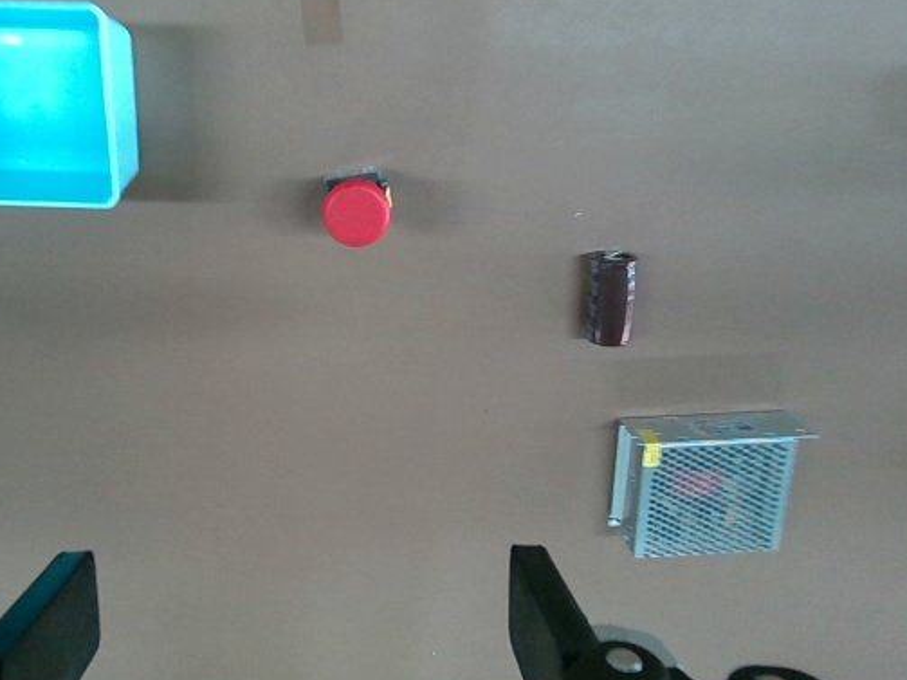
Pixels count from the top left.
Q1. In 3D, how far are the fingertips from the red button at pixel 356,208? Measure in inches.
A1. 10.1 in.

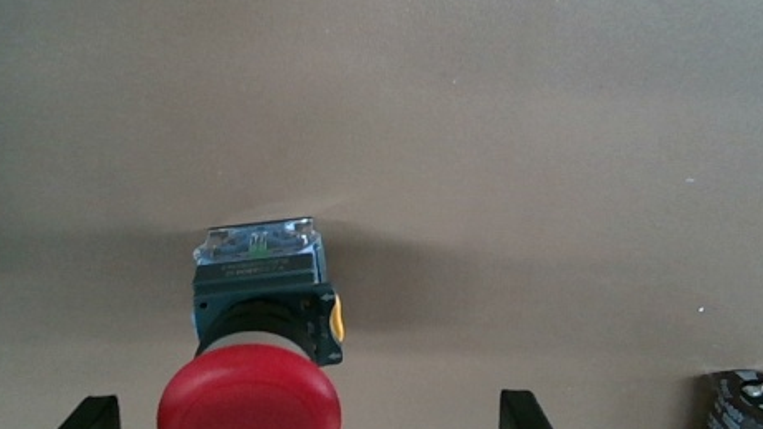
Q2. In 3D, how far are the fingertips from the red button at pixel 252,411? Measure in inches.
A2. 1.6 in.

